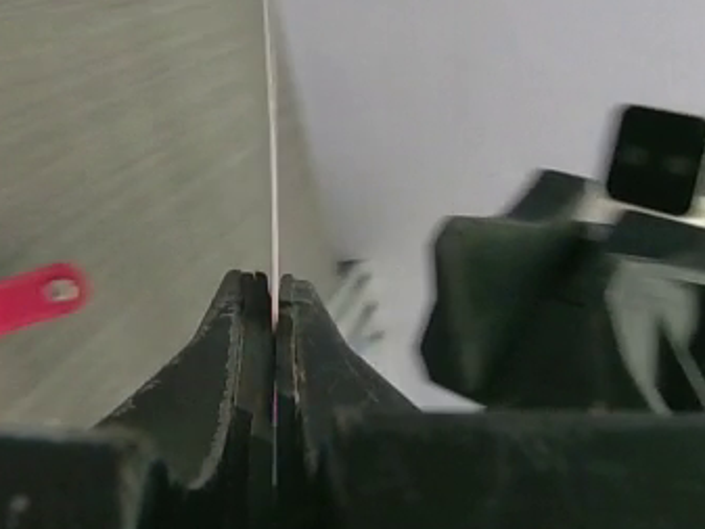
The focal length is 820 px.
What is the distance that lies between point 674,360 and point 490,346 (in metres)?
0.055

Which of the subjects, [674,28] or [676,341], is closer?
[676,341]

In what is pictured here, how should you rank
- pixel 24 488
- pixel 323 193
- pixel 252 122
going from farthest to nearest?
pixel 323 193 → pixel 252 122 → pixel 24 488

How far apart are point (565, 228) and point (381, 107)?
15.44 inches

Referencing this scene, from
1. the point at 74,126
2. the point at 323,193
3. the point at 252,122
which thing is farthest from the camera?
the point at 323,193

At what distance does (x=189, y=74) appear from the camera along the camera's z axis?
0.489 meters

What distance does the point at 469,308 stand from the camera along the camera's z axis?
0.258m

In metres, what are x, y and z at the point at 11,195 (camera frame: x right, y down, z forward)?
(-0.146, -0.029, 0.341)

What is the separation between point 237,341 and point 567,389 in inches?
7.51

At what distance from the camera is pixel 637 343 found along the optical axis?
0.232 metres

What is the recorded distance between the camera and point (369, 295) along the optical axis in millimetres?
751

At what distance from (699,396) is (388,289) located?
0.490m

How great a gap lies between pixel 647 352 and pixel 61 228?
25.7 centimetres

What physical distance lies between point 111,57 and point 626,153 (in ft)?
0.843

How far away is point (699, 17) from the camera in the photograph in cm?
57.8

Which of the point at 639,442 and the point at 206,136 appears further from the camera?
the point at 206,136

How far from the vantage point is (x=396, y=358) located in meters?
0.777

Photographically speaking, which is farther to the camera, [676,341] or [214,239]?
[214,239]

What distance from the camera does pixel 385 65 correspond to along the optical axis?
2.125 feet

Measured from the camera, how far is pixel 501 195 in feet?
2.193

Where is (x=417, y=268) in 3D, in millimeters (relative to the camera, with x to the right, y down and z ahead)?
(55, 3, 719)

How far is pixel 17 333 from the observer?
34.1cm

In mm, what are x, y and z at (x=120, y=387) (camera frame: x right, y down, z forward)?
(-115, 61, 407)
